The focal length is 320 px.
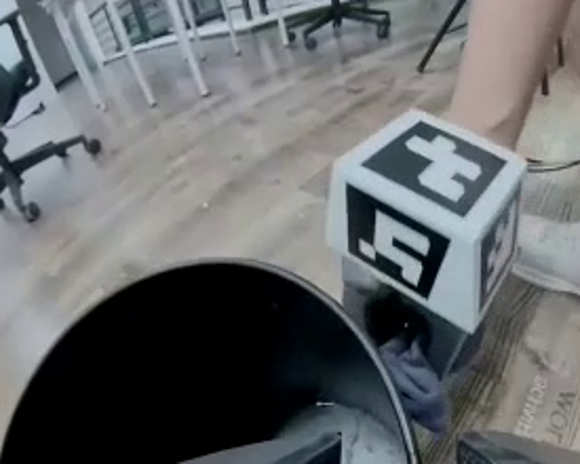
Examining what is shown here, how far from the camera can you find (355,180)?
0.428 ft

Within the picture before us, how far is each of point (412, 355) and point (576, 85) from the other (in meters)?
1.184

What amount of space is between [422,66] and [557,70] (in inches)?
20.83

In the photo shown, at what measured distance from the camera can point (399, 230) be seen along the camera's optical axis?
126 millimetres

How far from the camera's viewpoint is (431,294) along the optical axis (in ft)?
0.444

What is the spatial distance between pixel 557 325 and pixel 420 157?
13.75 inches

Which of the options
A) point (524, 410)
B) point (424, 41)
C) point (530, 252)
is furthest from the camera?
point (424, 41)

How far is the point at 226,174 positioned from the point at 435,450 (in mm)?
733

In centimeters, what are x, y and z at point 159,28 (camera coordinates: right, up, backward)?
(-185.6, 266.4, -411.3)

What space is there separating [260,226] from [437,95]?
649 mm

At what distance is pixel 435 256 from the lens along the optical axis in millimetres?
118

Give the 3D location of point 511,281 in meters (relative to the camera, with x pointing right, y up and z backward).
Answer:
(0.300, -0.063, -0.361)

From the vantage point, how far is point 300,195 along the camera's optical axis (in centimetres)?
65.6

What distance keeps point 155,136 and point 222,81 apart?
1.627 ft

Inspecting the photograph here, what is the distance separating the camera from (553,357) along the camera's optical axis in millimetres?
266

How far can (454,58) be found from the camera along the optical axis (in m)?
1.073

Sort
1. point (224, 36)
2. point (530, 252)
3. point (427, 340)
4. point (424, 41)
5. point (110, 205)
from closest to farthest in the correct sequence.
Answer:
point (427, 340)
point (530, 252)
point (110, 205)
point (424, 41)
point (224, 36)

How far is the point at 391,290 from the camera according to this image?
203mm

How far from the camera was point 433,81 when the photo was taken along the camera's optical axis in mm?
932

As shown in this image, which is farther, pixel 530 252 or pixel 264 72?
pixel 264 72

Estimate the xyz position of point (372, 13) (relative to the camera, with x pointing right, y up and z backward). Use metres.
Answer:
(0.390, 1.294, -1.691)

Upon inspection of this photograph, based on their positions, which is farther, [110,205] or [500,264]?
[110,205]

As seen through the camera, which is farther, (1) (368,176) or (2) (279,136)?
(2) (279,136)
